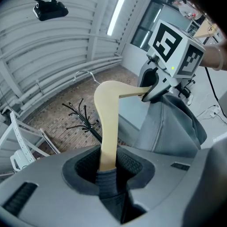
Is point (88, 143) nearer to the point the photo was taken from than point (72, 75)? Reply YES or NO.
YES
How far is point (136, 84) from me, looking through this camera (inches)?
about 99.2 inches
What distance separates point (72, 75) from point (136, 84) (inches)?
about 89.3 inches
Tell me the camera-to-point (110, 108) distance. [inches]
about 4.3 inches
